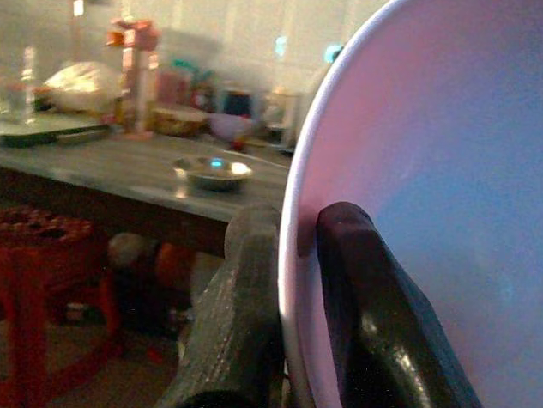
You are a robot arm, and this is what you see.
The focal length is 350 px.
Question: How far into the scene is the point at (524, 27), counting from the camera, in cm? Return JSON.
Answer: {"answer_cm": 10.2}

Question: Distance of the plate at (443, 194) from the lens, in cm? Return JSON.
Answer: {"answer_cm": 11.1}

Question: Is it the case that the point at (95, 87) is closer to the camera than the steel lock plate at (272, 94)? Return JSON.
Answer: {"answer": null}

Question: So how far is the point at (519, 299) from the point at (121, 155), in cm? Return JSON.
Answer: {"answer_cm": 76.8}

